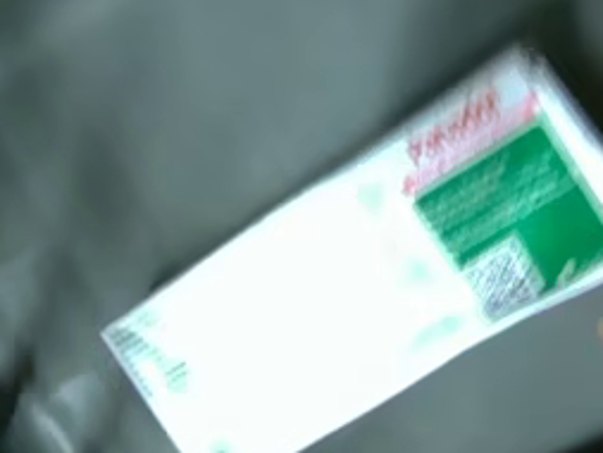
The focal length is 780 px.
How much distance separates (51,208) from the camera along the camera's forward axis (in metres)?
0.217

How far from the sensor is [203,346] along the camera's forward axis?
0.189m

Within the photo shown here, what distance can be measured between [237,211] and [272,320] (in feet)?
0.118

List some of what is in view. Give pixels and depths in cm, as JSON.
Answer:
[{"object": "white-and-green box", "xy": [380, 263], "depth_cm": 17.4}]

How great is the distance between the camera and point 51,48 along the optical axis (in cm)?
20.6

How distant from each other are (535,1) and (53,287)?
0.493ft

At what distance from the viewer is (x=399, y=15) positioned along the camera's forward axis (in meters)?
0.186

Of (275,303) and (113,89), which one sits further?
(113,89)

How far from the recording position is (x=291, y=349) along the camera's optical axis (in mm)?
182

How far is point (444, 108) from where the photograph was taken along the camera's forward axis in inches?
6.54

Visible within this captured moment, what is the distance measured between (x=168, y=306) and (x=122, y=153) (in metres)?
0.046

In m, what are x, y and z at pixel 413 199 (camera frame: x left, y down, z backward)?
(-0.025, -0.006, -0.170)

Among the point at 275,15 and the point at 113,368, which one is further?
the point at 113,368

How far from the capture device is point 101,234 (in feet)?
0.707

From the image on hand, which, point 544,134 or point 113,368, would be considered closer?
point 544,134

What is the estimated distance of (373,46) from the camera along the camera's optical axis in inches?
7.43

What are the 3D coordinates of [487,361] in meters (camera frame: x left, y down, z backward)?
(-0.048, 0.035, -0.198)

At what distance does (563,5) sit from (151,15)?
10.2 cm
